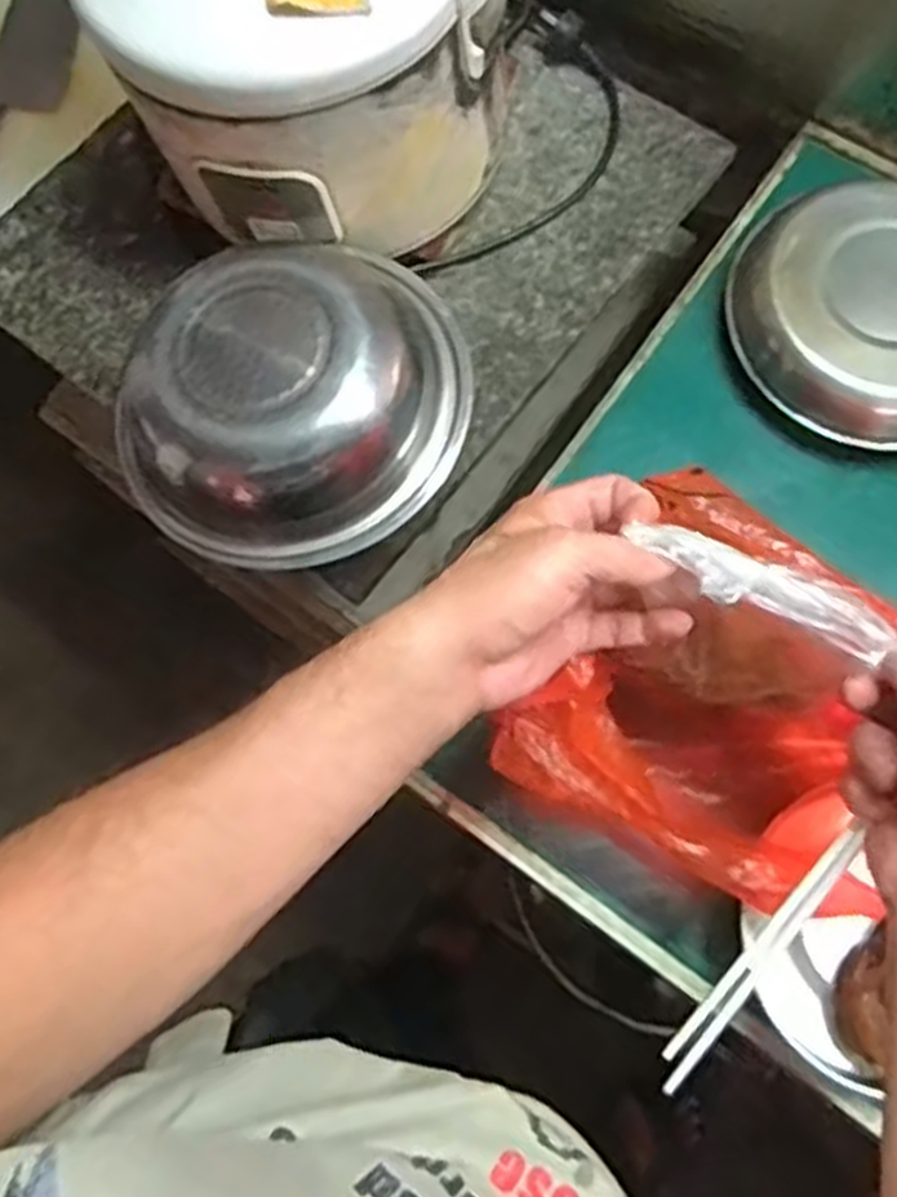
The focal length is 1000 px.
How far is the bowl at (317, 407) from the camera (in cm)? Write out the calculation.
Opposite edges: (114, 407), (472, 407)
Real size ≈ 22.5 cm
Apparent size = 472 - 114 = 358 px
Distance = focal length · real size / apparent size = 1000 · 22.5 / 358 = 62.8 cm
